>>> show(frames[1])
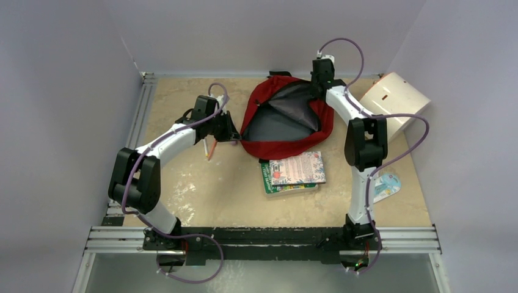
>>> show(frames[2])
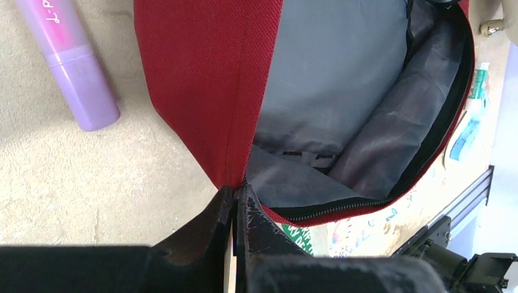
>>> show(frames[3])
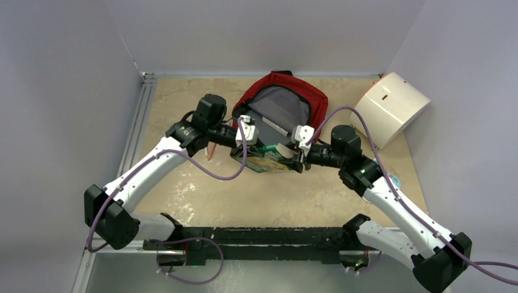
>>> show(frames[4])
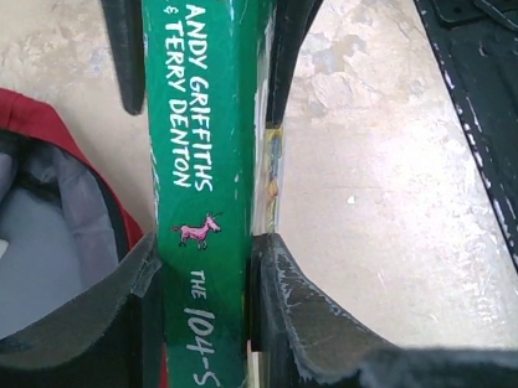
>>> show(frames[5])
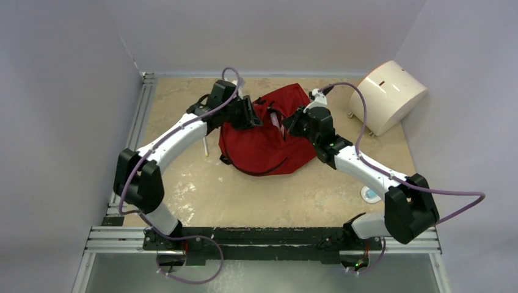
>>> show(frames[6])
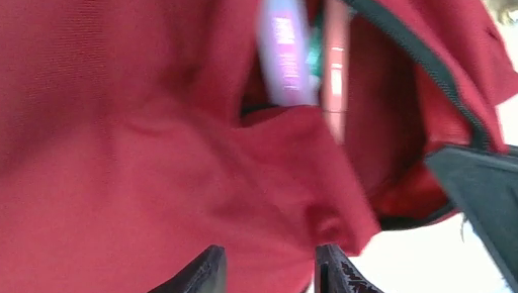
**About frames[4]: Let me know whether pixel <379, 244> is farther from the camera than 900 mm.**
No

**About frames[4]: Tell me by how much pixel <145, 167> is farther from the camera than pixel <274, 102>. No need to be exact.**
Approximately 266 mm

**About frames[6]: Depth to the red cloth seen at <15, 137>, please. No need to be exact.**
Approximately 182 mm

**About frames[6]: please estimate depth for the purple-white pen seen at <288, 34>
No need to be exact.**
Approximately 204 mm

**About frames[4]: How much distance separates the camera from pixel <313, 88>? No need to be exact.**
Approximately 437 mm

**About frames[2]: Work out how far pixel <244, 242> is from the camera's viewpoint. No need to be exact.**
Approximately 80 mm

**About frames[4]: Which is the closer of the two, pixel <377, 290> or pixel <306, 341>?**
Pixel <306, 341>

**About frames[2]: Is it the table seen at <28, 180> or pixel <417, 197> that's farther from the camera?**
Pixel <417, 197>

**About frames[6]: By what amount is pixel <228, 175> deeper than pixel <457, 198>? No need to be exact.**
Approximately 71 mm

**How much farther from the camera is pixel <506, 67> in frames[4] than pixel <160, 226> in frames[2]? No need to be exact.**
177 mm

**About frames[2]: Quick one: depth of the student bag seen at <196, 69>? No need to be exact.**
Approximately 129 mm

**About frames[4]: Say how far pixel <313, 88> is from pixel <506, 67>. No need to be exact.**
Approximately 152 mm

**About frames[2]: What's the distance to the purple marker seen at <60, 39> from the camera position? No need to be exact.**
Approximately 160 mm

